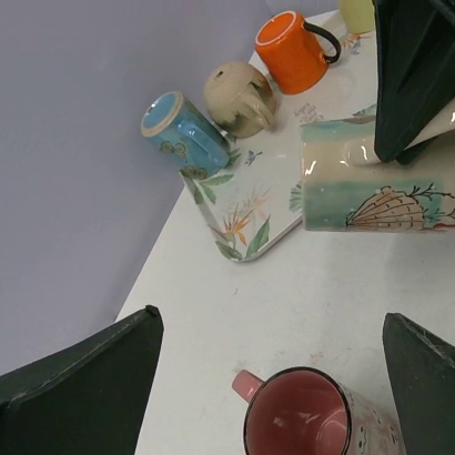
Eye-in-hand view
Is a small leftward camera yaw a good way to centre the black handle?
A) no
B) yes
A

If an outpainting tool extended the scene outward past the beige cup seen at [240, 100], away from the black handle, which border would grow, left or right?
A) right
B) left
B

Someone faces the lens and wants the red mug seen at [320, 441]. Starting from the beige cup, which way should they reach, their left or right?
A) right
B) left
B

If the picture were mirrored top-to-bottom, would the beige cup then sit nearer the bottom edge than the red mug seen at [320, 441]?
A) no
B) yes
B

If the photo is cropped starting at the upper edge, would the black handle be removed before the beige cup?
A) yes
B) no
A

